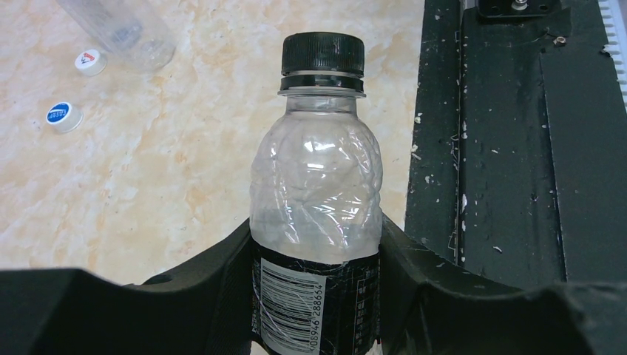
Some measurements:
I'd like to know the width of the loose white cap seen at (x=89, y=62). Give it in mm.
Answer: about 32 mm
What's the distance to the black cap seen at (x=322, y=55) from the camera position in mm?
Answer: about 104 mm
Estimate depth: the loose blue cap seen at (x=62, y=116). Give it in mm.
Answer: about 331 mm
